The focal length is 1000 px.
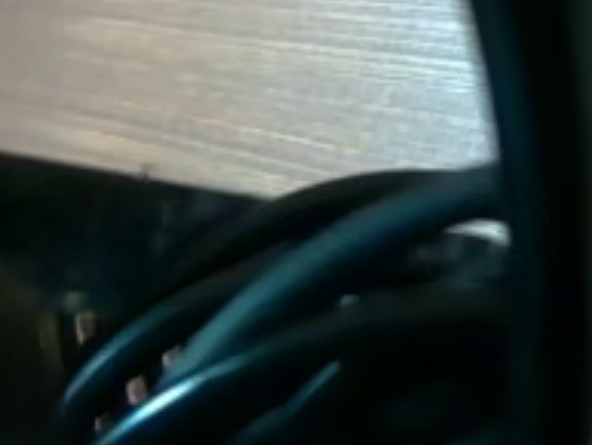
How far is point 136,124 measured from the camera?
1.367 feet

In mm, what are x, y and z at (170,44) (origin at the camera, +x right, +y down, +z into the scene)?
(-45, -68, 404)

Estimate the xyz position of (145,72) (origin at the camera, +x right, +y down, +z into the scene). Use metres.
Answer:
(-0.055, -0.059, 0.416)

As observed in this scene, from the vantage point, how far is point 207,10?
388mm

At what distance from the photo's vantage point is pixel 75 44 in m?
0.462

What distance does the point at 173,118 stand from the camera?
1.300ft

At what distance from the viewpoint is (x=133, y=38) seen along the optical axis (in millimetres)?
427

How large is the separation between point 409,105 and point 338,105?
0.031 metres

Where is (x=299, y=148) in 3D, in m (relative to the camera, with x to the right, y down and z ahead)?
(0.003, -0.024, 0.336)

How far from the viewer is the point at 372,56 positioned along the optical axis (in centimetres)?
31.4

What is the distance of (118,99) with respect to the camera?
43.0 cm

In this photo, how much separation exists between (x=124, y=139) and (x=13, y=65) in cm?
11.2

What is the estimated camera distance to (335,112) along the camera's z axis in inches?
12.75

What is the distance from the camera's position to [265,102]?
0.353 metres
